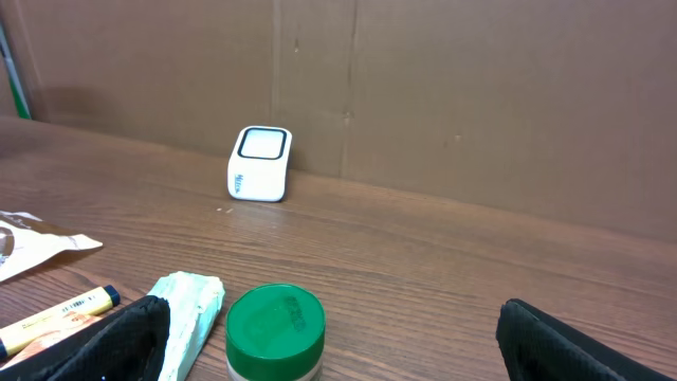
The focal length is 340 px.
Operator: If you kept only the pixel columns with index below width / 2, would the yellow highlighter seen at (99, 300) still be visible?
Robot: yes
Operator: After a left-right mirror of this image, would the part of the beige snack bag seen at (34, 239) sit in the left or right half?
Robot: right
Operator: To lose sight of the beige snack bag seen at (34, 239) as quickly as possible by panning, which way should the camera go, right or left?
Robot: right
